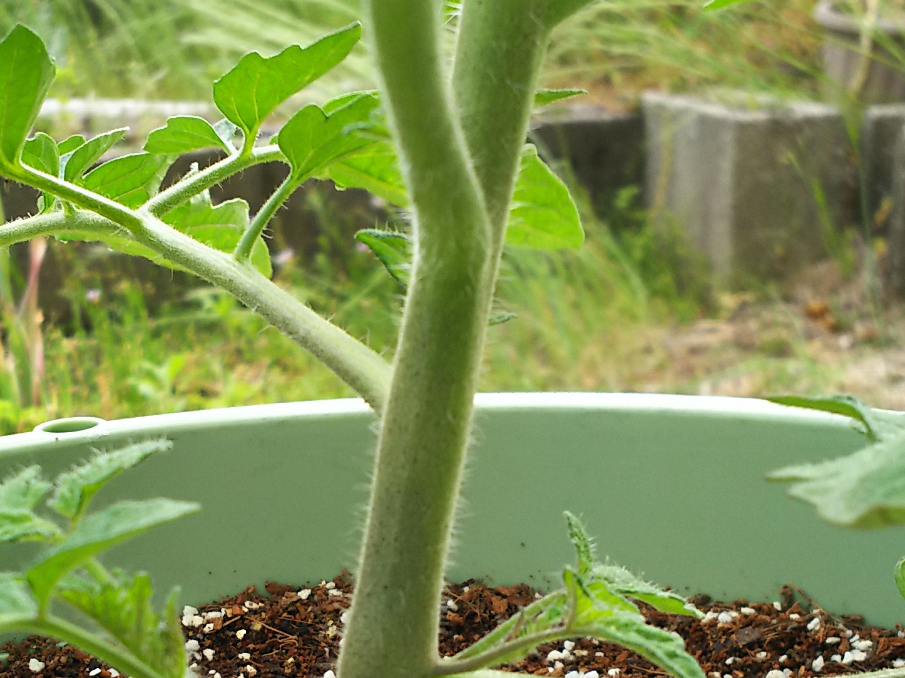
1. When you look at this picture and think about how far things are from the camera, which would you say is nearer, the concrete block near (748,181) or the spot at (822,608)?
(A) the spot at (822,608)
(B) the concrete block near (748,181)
(A) the spot at (822,608)
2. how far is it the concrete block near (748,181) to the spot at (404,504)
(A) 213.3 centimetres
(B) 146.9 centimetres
(B) 146.9 centimetres
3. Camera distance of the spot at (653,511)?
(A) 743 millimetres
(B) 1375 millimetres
(A) 743 millimetres
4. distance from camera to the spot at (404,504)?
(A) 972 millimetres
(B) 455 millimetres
(B) 455 millimetres
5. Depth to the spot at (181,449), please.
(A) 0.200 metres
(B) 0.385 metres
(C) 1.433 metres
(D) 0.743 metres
(D) 0.743 metres
